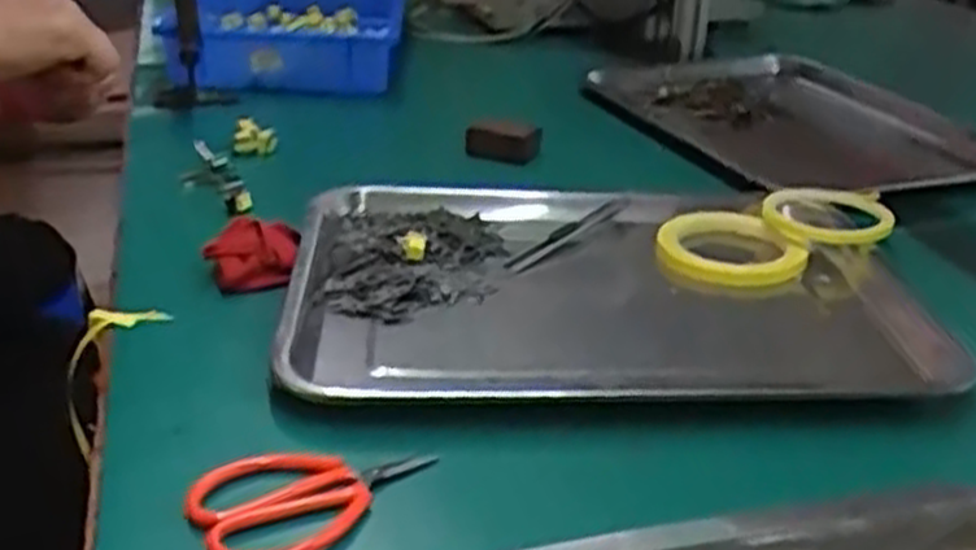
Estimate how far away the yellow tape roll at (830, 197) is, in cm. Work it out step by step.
Edge pixels: (761, 214), (895, 219)
Actual span ≈ 9.8 cm
Span in the image = √((895 − 761)² + (219 − 214)²) = 134 px
Focal length ≈ 1040 px
Distance = focal length × actual span ÷ span in the image = 1040 × 9.8 ÷ 134 = 76.1 cm
